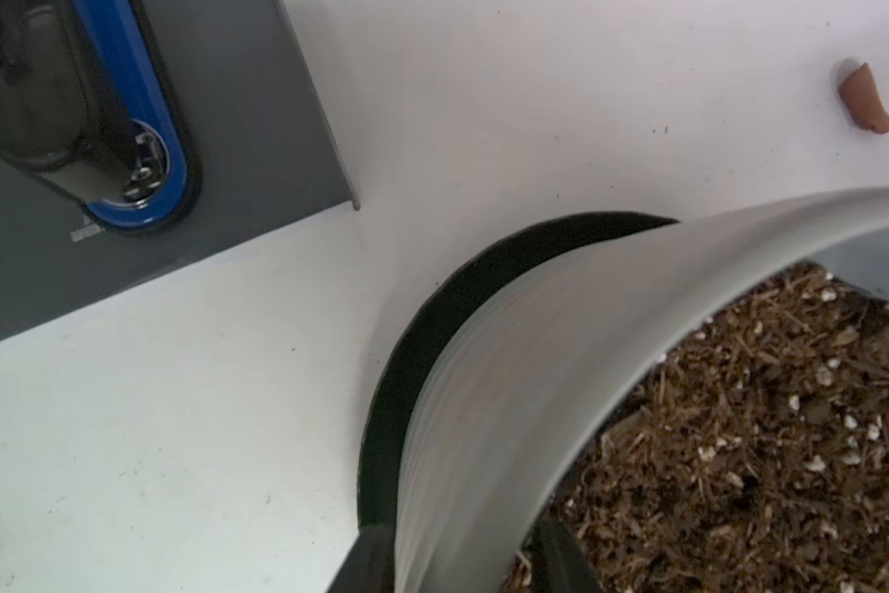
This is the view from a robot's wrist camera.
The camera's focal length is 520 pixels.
For alignment with the soil @ 784,501, would you move the gripper left or right? Tell me briefly. -> right
From the fingertips, how far forward (along the gripper axis) is the soil @ 784,501? Tell me briefly. -> It's 2.0 in.
